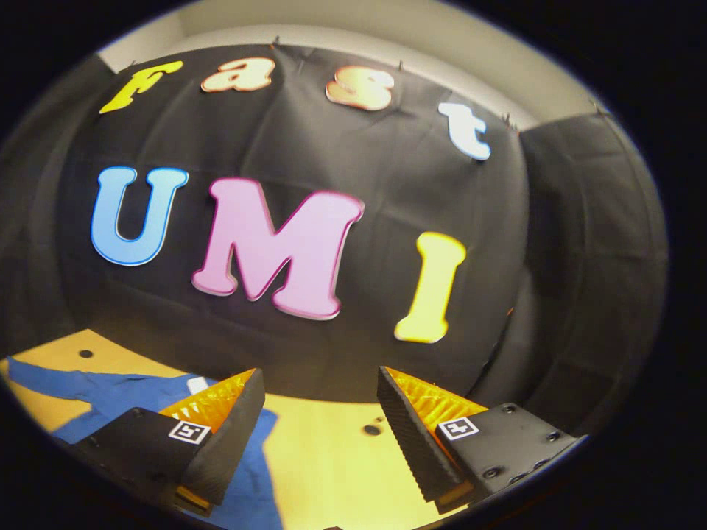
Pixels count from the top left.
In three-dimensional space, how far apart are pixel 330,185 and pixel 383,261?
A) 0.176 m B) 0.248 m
B) 0.248 m
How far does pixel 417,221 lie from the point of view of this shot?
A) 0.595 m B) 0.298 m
A) 0.595 m
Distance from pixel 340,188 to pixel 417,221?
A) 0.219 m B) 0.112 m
A) 0.219 m
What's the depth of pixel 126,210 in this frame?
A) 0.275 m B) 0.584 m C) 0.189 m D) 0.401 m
D) 0.401 m
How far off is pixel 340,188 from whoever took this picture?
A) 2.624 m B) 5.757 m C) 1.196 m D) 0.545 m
D) 0.545 m
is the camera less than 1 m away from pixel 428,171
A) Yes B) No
A) Yes
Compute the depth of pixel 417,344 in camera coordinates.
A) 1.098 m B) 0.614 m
B) 0.614 m
